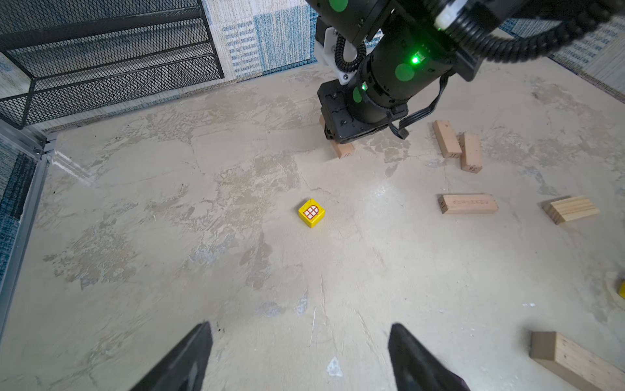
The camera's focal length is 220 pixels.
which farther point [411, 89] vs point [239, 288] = point [239, 288]
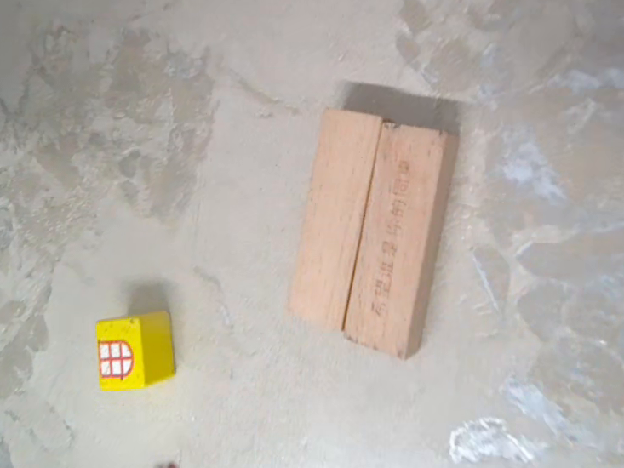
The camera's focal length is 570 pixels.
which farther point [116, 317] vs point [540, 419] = point [116, 317]
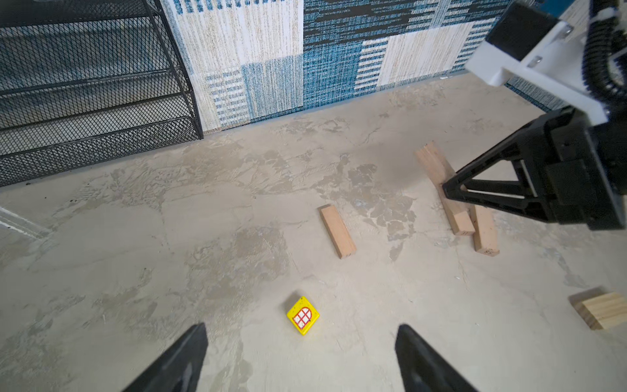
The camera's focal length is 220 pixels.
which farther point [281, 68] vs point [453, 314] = point [281, 68]
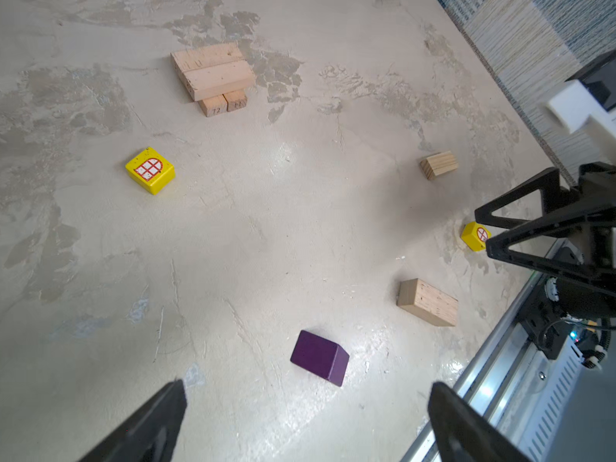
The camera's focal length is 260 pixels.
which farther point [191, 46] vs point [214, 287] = point [191, 46]
